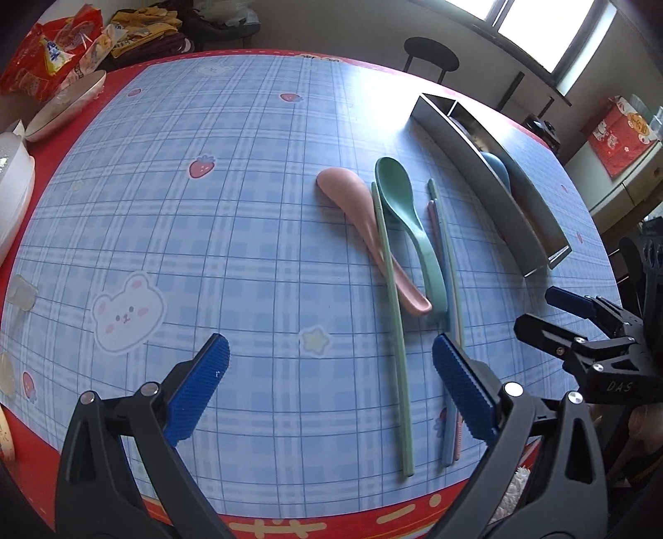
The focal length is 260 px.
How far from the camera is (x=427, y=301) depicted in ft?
0.552

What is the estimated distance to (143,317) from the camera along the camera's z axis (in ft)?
0.444

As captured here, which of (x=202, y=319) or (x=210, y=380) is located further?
(x=202, y=319)

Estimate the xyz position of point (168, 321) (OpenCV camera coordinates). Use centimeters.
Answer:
(-10.6, 3.6, 13.9)

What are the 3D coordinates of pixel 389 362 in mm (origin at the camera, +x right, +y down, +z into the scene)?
(39, 64, 159)

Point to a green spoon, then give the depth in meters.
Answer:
(406, 215), 0.199 meters

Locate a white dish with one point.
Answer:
[62,108]

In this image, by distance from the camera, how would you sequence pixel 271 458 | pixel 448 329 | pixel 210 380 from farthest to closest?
pixel 448 329
pixel 271 458
pixel 210 380

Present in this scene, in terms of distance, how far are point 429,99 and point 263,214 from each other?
0.298m

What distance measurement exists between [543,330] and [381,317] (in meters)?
0.112

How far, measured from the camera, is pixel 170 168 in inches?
7.48

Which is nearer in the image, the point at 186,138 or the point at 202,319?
the point at 202,319

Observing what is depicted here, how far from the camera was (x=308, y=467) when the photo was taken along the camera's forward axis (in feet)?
0.391

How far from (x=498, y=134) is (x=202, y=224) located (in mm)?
537

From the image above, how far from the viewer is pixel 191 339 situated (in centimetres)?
13.9

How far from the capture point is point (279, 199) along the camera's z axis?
0.647 feet

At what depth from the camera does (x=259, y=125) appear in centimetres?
23.6

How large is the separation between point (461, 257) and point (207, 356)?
0.698ft

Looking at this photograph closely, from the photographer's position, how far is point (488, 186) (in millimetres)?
237

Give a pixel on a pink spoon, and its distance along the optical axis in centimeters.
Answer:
(356, 201), 19.0 centimeters
